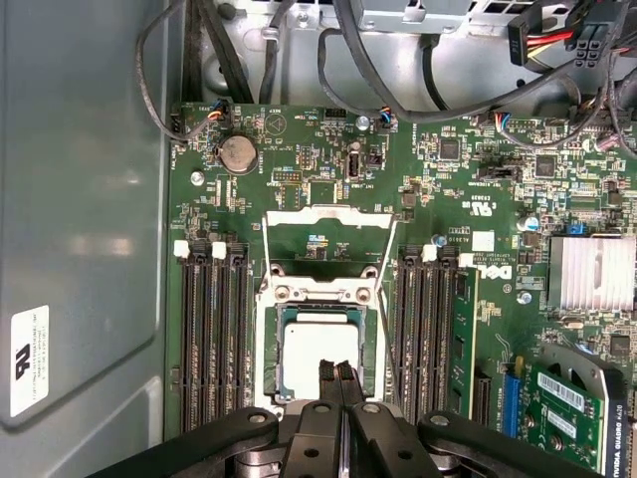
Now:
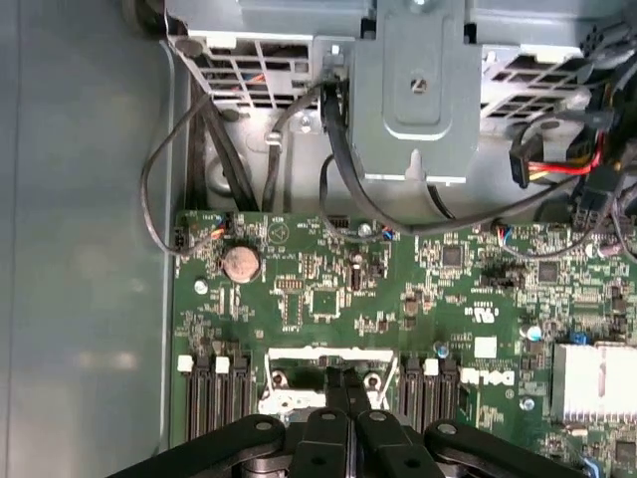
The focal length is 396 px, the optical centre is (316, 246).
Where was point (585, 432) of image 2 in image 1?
[581, 326]
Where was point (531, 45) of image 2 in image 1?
out of view
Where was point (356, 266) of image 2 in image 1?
[354, 152]
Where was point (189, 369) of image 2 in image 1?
[185, 256]
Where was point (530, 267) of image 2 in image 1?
[528, 161]
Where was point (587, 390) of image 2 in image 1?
[583, 281]
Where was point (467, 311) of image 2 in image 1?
[464, 204]
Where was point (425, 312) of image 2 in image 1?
[423, 204]
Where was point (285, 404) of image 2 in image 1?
[282, 295]
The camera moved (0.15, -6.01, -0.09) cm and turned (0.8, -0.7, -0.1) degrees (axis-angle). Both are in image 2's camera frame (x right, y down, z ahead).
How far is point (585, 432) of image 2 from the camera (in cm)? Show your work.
Match in image 1: (581, 326)
Lens distortion: small
Corrected for the turn = (581, 326) rotated by (-0.8, 0.7, 0.1) degrees = (589, 333)
Disparity in y = 333 − 432 = -99 px
Pixels from centre = 333 − 246 = 87 px
Depth = (focal length × move down − pixels from centre × move ahead) / disparity = (396 × (-6.01) − 87 × (-0.09)) / (-99) = (-2379.96 − (-7.83)) / (-99) = -2372.13 / (-99) = 24.0 cm
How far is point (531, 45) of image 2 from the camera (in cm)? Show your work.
Match in image 1: out of view, so can't triangulate
Estimated depth ≈ 15.4 cm
